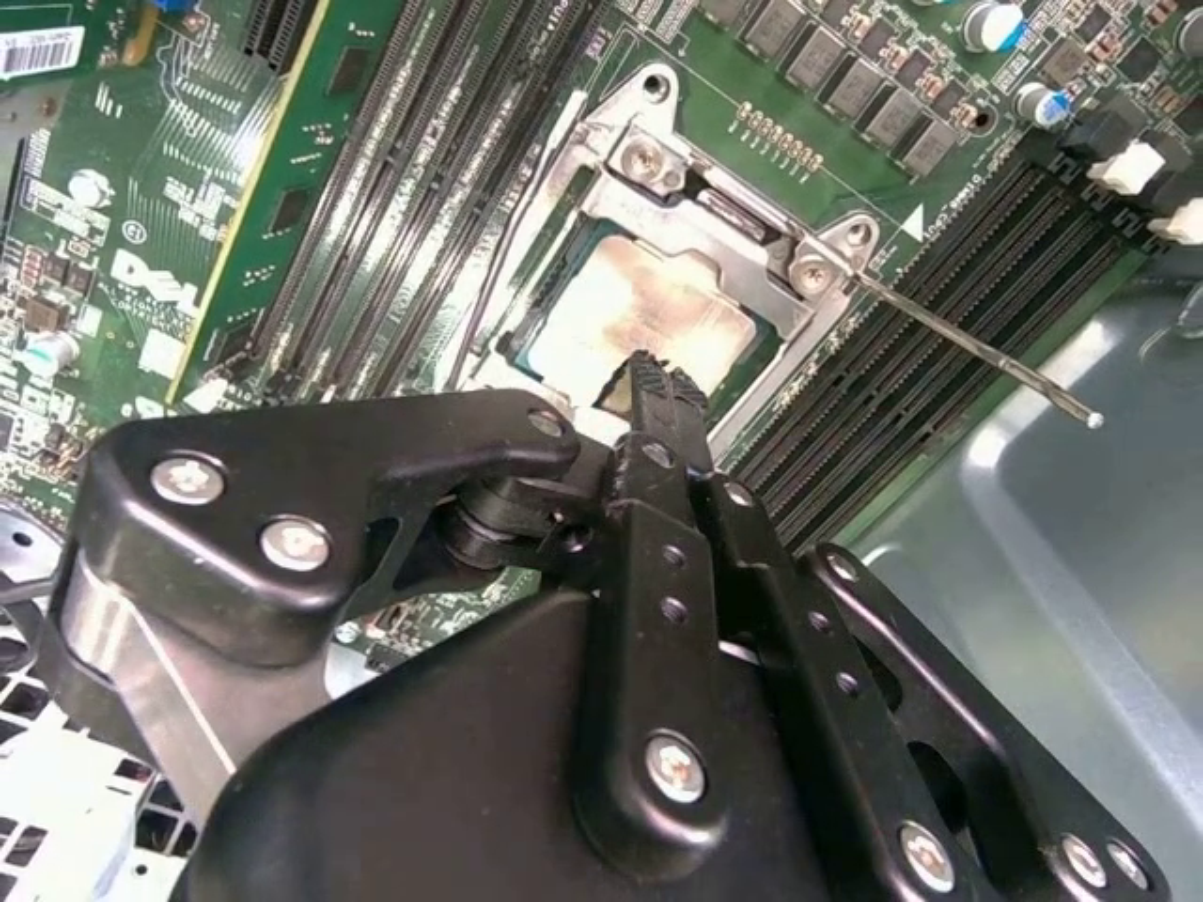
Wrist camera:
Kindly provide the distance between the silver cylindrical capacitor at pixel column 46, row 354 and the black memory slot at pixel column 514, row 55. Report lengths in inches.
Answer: Roughly 5.1 inches.
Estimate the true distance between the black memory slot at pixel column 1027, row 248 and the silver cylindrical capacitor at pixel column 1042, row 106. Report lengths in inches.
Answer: Roughly 1.3 inches.
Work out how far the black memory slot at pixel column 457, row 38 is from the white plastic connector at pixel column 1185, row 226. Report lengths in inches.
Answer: Roughly 5.9 inches.
